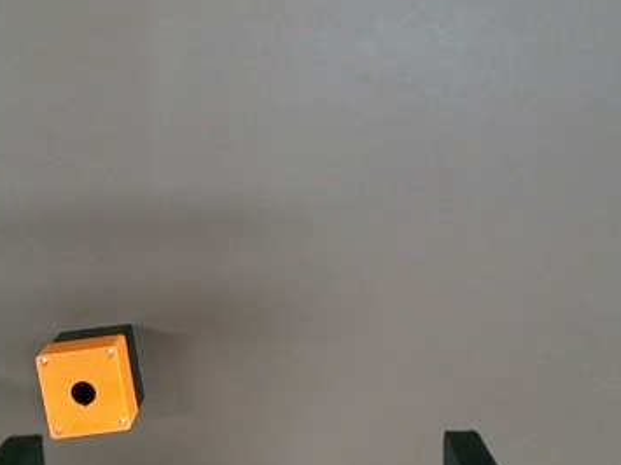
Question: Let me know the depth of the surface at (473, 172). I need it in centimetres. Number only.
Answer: 63.0

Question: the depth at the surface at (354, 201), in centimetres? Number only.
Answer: 63.1

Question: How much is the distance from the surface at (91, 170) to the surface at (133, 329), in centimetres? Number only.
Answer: 15.7

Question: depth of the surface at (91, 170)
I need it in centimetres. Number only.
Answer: 61.8

